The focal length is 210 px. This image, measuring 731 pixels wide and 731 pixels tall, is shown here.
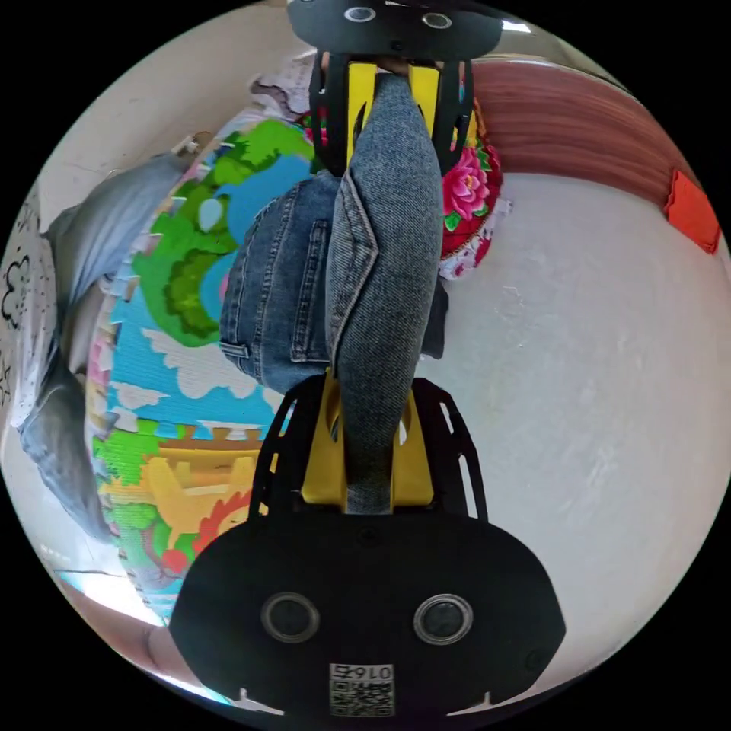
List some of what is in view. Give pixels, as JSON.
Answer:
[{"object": "band", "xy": [384, 251]}, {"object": "wooden strip", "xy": [579, 114]}]

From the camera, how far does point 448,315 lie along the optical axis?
90.8cm
